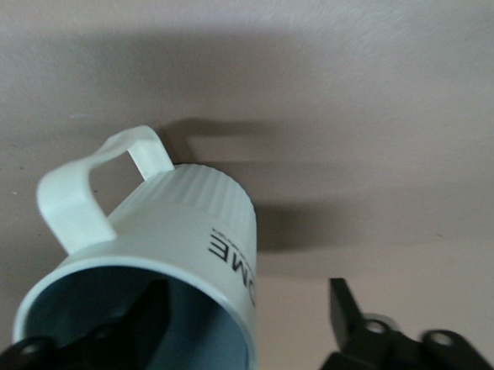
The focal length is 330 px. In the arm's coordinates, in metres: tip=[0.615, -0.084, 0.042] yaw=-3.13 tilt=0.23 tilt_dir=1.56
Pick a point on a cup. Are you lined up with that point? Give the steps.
Cup: at (194, 218)
Where the gripper would land: (249, 287)
Offset right in the picture ≈ -0.020 m
Offset up in the picture ≈ 0.047 m
Picture right, in the arm's axes = (cos(yaw), sin(yaw)) = (cos(-3.13), sin(-3.13)) = (-1.000, -0.012)
Picture up, in the arm's axes = (-sin(yaw), cos(yaw)) = (0.012, -1.000)
Move = offset right × picture right + offset up × picture up = -0.020 × (-1.000, -0.012) + 0.047 × (0.012, -1.000) = (0.021, -0.047) m
Goal = tip + move = (0.615, -0.084) + (0.021, -0.047) = (0.636, -0.131) m
Distance to move = √(0.021² + (-0.047)²) = 0.051 m
Lined up (within 0.02 m)? 0.051 ≥ 0.02, so no
